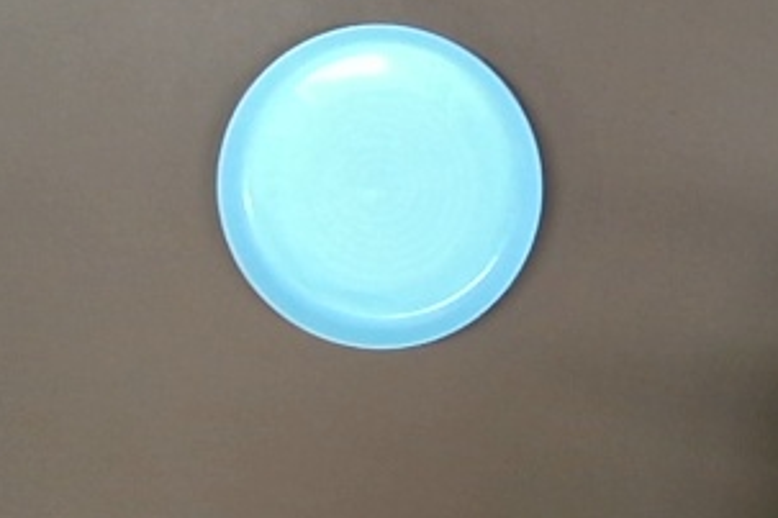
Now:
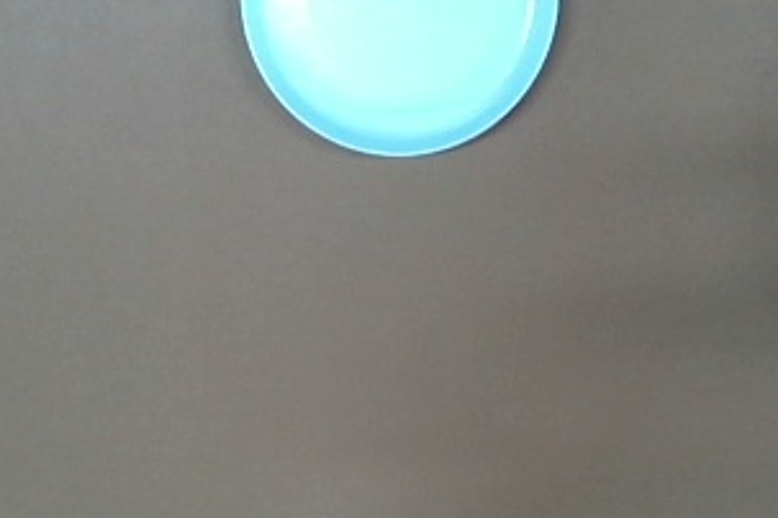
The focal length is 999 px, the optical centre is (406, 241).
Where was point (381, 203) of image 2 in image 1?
[313, 378]
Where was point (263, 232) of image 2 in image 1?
[190, 375]
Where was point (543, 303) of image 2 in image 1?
[449, 517]
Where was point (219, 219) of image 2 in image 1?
[150, 351]
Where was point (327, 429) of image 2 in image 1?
out of view
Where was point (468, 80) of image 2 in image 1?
[429, 284]
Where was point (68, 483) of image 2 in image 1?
out of view
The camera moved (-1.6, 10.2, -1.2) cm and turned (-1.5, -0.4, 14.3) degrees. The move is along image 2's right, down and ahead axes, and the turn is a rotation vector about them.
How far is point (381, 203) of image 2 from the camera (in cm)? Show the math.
Match in image 1: (313, 378)
Lens distortion: small
Without the rotation = (313, 378) rotated by (1.5, 0.4, -14.3) degrees = (354, 369)
Parallax in y = 369 - 203 = 166 px
Pixels from centre = 369 - 241 = 128 px
Depth = (focal length · move down - pixels from centre · move ahead) / parallax = (999 · 10.2 - 128 · (-1.2)) / 166 = (10189.8 - (-153.6)) / 166 = 10343.4 / 166 = 62.3 cm
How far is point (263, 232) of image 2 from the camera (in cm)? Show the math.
Match in image 1: (190, 375)
Lens distortion: small
Without the rotation = (190, 375) rotated by (1.5, 0.4, -14.3) degrees = (234, 397)
Parallax in y = 397 - 232 = 165 px
Pixels from centre = 397 - 241 = 156 px
Depth = (focal length · move down - pixels from centre · move ahead) / parallax = (999 · 10.2 - 156 · (-1.2)) / 165 = (10189.8 - (-187.2)) / 165 = 10377 / 165 = 62.9 cm
